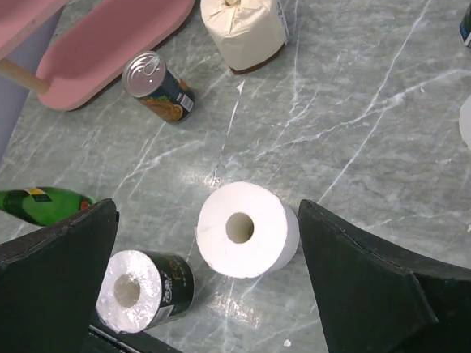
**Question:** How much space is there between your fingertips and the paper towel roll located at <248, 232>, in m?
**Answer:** 0.246 m

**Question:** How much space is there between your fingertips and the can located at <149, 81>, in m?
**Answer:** 0.358 m

